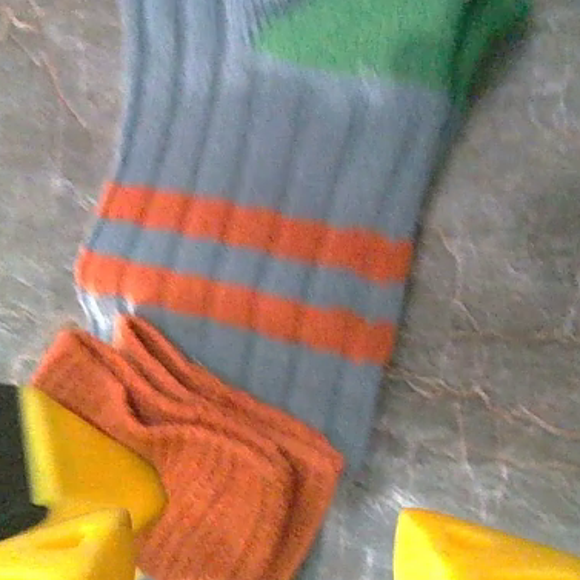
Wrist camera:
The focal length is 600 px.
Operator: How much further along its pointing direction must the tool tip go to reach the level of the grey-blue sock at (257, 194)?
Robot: around 8.3 cm
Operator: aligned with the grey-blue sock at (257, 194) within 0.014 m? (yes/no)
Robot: no
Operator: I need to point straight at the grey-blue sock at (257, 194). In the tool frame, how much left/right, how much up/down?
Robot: left: 0.2 cm / up: 3.2 cm
